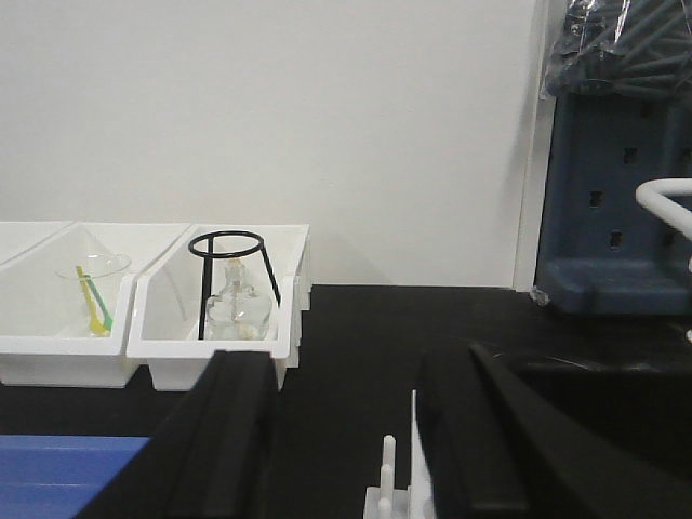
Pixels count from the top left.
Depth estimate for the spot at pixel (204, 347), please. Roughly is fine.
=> 0.50 meters
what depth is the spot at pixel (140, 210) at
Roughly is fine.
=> 0.77 meters
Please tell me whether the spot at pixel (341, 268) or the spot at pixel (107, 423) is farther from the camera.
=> the spot at pixel (341, 268)
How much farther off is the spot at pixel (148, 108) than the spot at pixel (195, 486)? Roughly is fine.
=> 0.65 meters
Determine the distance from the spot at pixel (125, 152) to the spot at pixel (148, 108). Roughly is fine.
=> 0.07 meters
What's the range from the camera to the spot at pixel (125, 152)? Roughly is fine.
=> 0.74 meters
